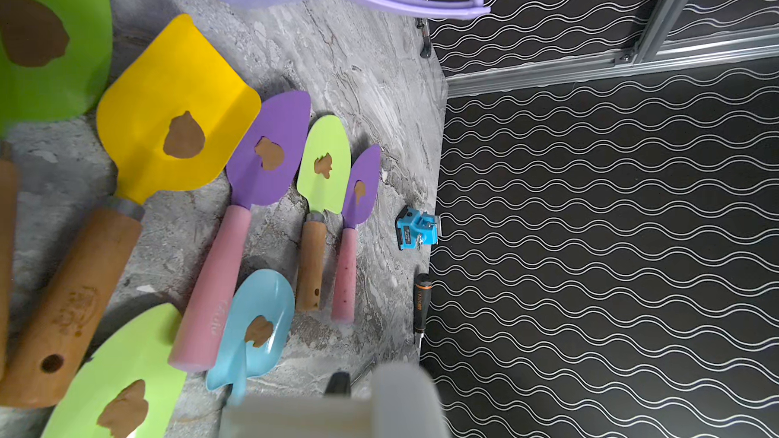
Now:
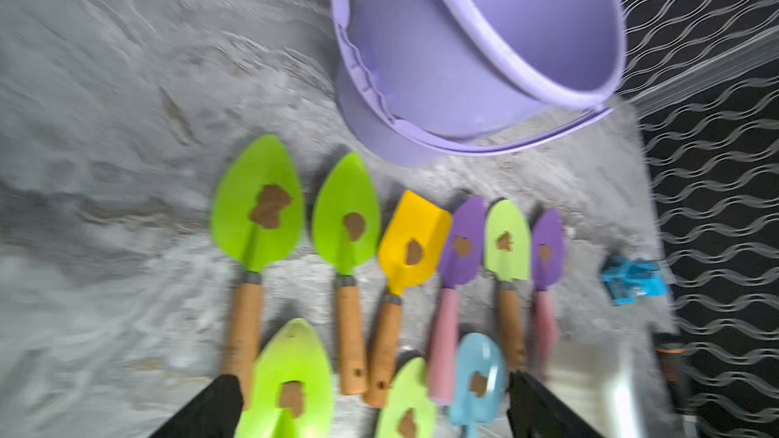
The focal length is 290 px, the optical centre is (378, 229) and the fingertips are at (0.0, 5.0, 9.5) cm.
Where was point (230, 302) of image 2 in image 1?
out of view
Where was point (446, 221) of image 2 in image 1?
[250, 107]
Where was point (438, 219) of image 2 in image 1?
[239, 99]
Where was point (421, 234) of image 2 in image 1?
[204, 111]
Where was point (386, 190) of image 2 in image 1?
out of view
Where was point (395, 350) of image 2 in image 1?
[112, 294]
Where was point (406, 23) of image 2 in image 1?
out of view
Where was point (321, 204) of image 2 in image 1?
out of view
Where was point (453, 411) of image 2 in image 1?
[214, 370]
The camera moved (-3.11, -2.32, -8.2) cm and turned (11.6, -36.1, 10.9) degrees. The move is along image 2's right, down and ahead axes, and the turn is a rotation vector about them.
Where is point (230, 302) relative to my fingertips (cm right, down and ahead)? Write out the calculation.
Same point in image 1: out of view, so can't triangulate
Depth ≈ 23.0 cm
Right of the camera ≈ -11.7 cm
Down from the camera ≈ 5.5 cm
Offset = (right, down, depth) - fingertips = (-11.7, 5.5, 23.0) - (0.0, 5.0, 9.5) = (-11.7, 0.5, 13.5) cm
Between the fingers? no
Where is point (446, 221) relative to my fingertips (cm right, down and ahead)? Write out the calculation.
Same point in image 1: (250, 107)
Lens distortion: small, but non-square pixels can throw off triangulation
Depth ≈ 31.3 cm
Right of the camera ≈ 7.3 cm
Down from the camera ≈ -0.7 cm
Offset = (right, down, depth) - fingertips = (7.3, -0.7, 31.3) - (0.0, 5.0, 9.5) = (7.3, -5.7, 21.8) cm
Between the fingers? no
